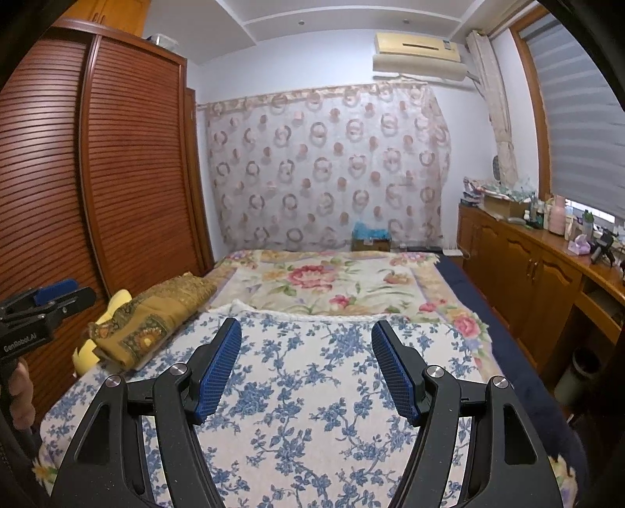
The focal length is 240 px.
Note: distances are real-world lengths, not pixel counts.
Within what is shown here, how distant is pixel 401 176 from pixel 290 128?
105.3 centimetres

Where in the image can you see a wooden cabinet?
(527, 266)

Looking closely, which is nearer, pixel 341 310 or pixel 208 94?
pixel 341 310

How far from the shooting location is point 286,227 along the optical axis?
2.21 metres

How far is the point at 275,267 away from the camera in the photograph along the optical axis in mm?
1429

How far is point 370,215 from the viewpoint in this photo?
206.7 centimetres

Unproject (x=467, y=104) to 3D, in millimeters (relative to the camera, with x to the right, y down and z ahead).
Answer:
(1494, -1430, 1496)

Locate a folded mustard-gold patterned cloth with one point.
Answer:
[156, 313]

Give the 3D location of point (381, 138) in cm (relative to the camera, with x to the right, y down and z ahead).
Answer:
(64.3, -103.4, 179.9)

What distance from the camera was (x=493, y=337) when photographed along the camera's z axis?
635 millimetres

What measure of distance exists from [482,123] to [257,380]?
2564 millimetres

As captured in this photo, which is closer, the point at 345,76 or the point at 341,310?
the point at 341,310

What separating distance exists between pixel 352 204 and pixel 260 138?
40.28 inches

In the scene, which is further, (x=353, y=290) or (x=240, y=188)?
(x=240, y=188)

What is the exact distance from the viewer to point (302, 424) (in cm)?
24.6

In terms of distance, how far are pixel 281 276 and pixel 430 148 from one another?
165.5 cm

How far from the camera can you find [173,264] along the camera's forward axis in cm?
114.5

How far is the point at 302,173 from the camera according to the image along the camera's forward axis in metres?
2.02

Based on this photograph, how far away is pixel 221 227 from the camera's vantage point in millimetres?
2320
